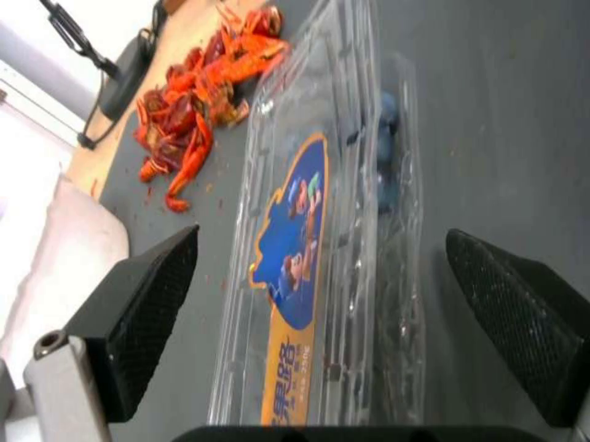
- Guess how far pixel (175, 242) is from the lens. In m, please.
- 0.102 meters.
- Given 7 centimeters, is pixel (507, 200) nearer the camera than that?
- No.
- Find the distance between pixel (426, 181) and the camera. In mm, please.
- 160 millimeters.
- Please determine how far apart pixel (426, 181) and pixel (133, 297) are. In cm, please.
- 14.4 centimeters.
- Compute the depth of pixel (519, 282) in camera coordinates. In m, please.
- 0.082 meters.
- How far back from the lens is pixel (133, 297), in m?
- 0.076 meters.
